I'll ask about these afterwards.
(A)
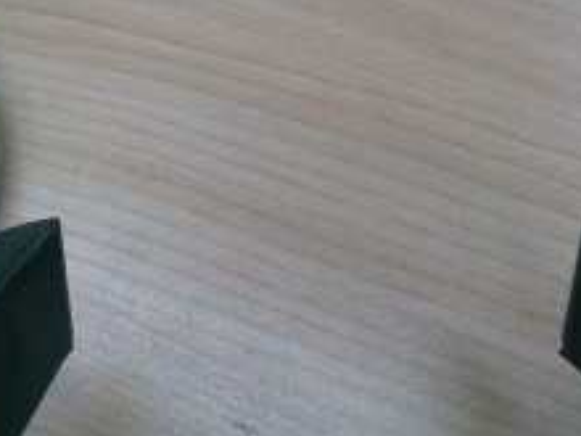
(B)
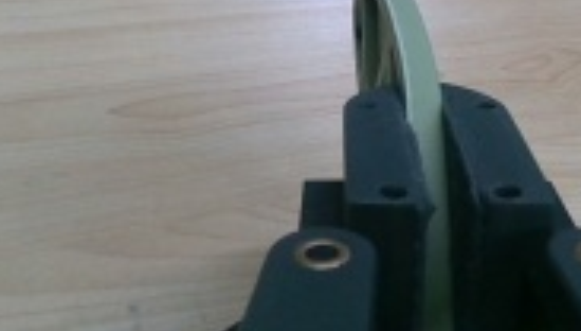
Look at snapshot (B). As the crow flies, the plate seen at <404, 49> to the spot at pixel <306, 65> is 200 mm.
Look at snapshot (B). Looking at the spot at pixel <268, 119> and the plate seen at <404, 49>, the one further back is the spot at pixel <268, 119>.
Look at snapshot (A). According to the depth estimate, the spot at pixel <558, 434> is 111 mm from the camera.
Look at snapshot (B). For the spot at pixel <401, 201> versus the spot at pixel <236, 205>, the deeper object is the spot at pixel <236, 205>.
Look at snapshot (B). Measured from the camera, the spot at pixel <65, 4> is 301 mm away.
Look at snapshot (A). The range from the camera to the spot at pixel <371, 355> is 117 mm.
